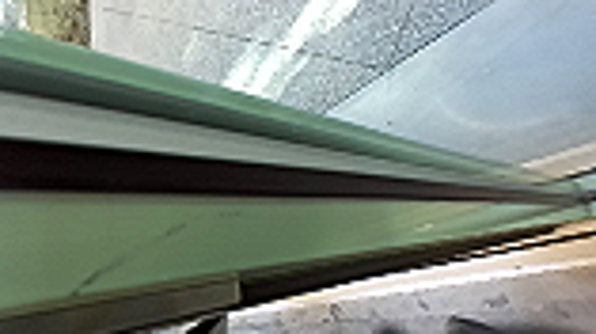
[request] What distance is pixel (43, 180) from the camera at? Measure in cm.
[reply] 11.2
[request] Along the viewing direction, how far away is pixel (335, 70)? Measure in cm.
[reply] 126.4
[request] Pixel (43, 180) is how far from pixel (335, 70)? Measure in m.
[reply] 1.228
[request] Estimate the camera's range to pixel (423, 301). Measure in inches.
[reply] 41.4
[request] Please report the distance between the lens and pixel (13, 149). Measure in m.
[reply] 0.106
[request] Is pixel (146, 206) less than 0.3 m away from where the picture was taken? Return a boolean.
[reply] true
